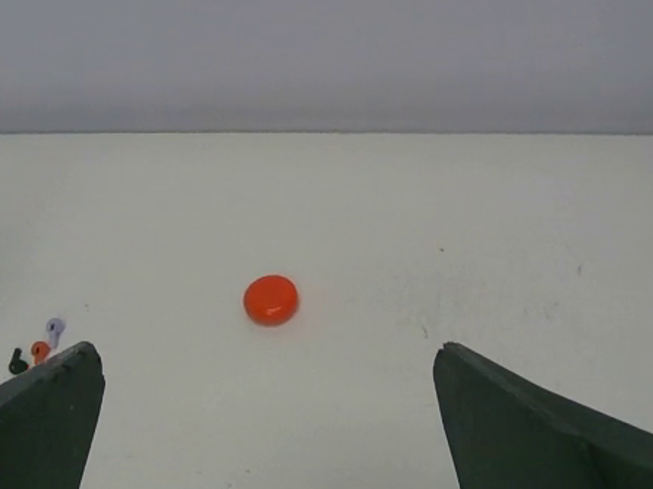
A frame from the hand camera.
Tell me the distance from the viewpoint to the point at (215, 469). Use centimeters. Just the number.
40.5
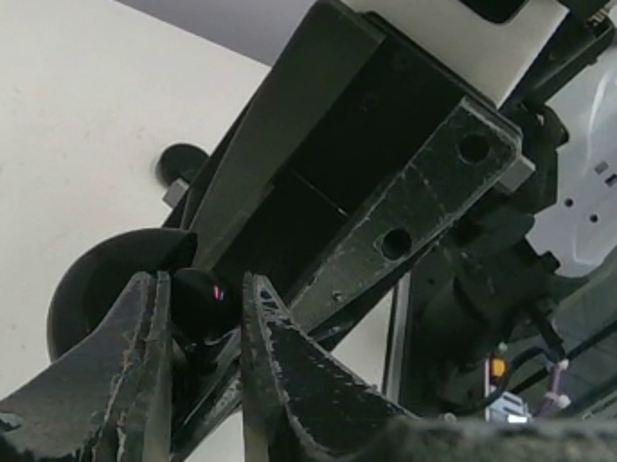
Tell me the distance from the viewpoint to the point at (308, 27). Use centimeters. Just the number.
19.6
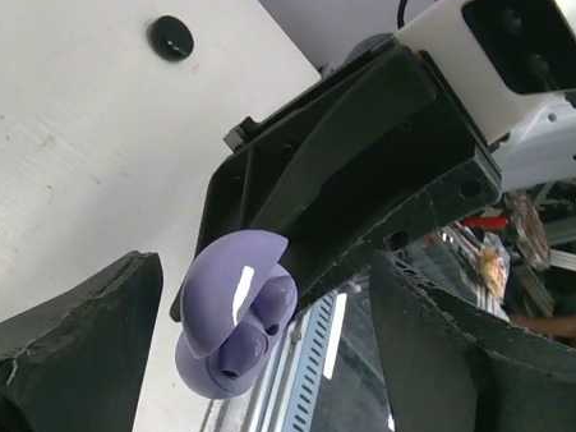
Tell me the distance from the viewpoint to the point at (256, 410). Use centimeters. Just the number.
47.4
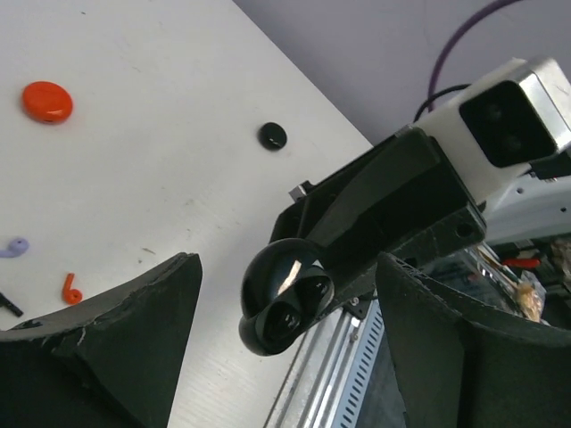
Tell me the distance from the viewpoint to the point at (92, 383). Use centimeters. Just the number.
7.1
